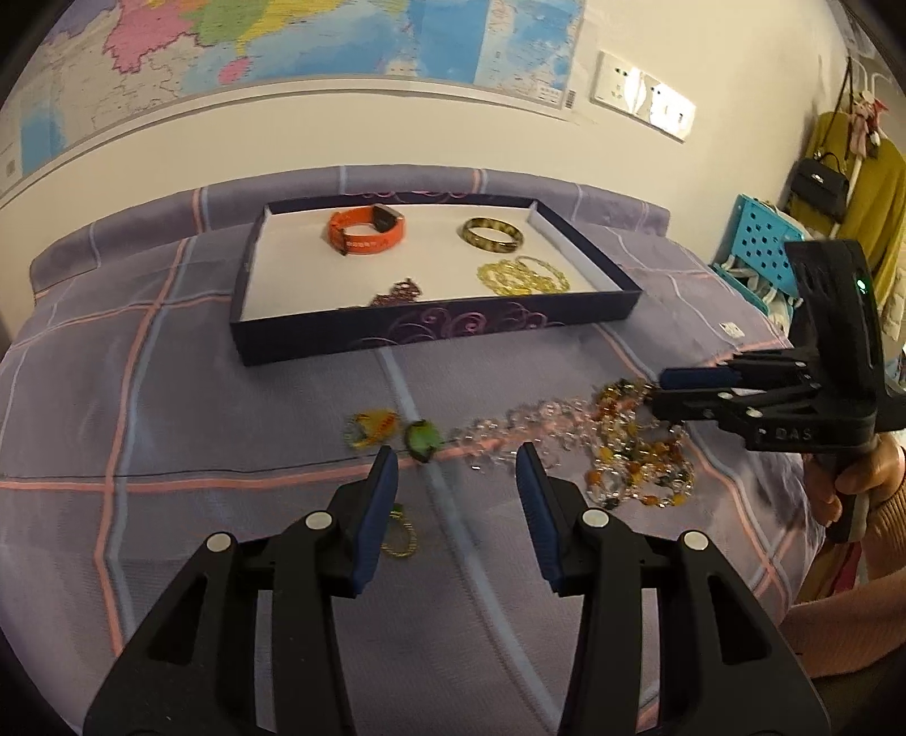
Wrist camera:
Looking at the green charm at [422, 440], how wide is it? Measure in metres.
Close to 0.017 m.

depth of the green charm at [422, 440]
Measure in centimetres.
Looks like 15.6 cm.

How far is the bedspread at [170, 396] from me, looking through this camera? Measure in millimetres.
I'd estimate 146 mm.

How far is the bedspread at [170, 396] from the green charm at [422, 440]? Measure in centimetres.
Around 14.6 cm.

